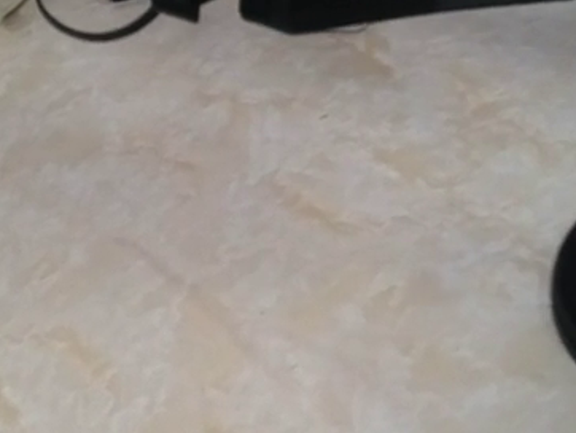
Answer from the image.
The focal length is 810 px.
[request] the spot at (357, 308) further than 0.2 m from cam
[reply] Yes.
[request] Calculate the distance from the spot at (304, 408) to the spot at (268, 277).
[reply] 0.079 m.
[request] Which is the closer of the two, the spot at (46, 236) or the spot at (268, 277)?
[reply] The spot at (268, 277).
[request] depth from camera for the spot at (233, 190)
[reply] 0.466 m.
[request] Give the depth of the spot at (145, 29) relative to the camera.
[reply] 0.594 m.
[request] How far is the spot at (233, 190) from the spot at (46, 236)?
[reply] 0.120 m.
